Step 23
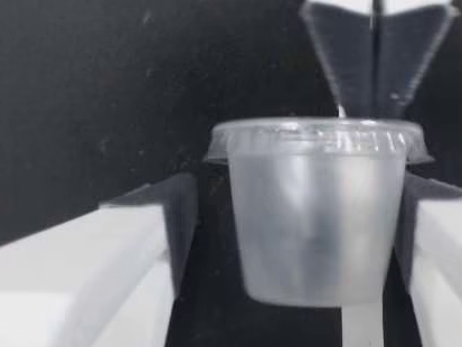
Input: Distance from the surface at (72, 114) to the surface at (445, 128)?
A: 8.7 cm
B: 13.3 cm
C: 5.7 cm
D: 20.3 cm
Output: A
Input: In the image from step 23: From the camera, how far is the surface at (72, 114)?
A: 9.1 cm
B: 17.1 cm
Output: B
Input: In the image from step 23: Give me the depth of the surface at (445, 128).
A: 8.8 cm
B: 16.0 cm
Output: B
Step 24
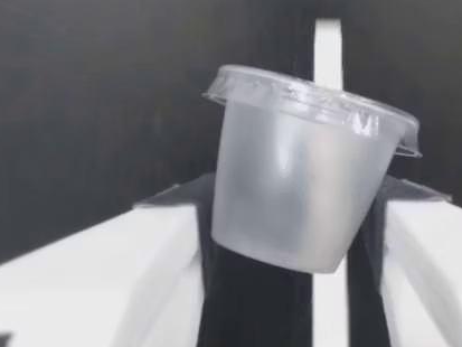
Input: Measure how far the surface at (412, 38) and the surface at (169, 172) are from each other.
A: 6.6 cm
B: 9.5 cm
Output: B
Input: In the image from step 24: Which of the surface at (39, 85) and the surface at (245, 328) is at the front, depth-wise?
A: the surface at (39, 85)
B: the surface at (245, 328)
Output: B
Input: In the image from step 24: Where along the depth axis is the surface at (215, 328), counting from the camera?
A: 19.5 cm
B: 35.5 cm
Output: A
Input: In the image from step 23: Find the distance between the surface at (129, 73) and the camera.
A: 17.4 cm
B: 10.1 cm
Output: A
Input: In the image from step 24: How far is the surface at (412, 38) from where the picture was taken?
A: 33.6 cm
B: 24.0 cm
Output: B
